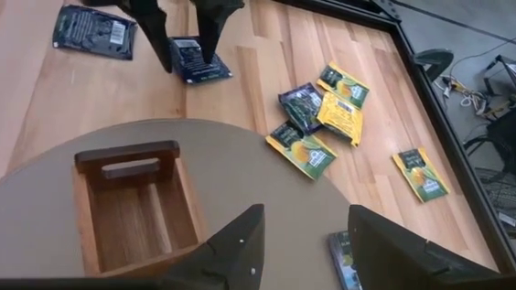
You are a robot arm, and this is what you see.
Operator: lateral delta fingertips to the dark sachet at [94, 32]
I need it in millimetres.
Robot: Left: 221mm.
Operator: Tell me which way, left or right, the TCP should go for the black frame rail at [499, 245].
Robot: Right.
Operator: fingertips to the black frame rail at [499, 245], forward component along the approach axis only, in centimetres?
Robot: Approx. 22.8cm.
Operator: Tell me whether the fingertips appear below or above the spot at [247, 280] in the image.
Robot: Above.
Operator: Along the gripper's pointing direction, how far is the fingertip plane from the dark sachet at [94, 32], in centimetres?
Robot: Approx. 26.3cm.
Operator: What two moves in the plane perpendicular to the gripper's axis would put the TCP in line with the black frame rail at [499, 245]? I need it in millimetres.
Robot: Right: 272mm, down: 176mm.
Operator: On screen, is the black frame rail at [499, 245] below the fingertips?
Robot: Yes.
